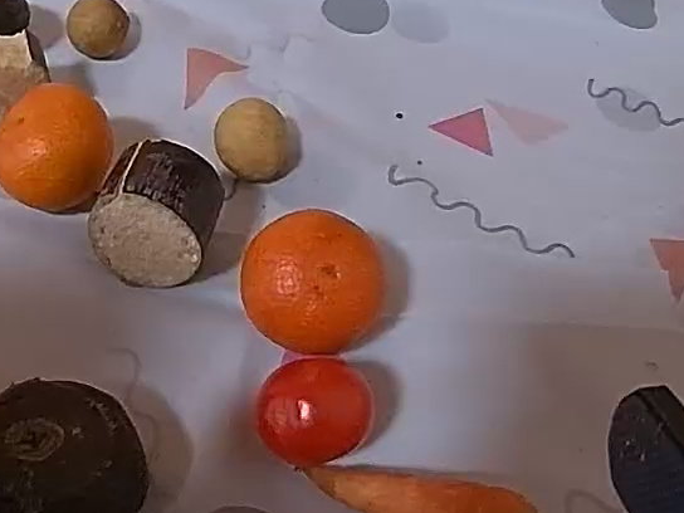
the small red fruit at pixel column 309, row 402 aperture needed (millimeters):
27
